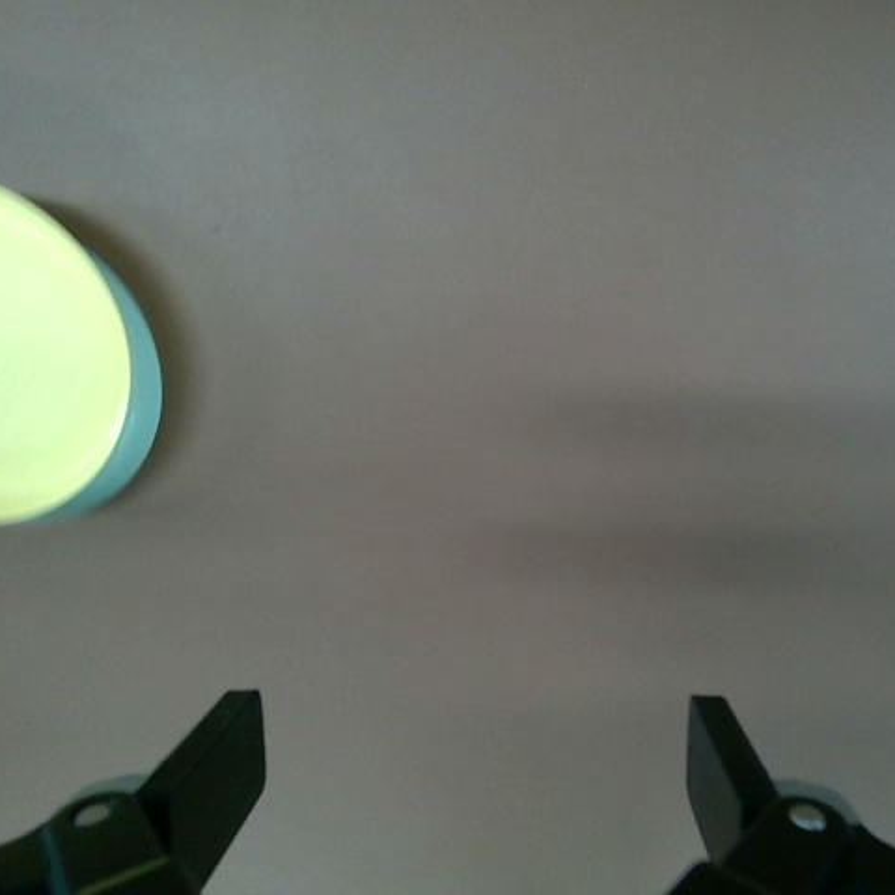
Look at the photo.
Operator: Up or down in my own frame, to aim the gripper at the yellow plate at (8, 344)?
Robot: up
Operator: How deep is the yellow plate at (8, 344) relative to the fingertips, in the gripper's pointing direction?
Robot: 25.1 cm
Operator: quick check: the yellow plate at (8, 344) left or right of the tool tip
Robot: left
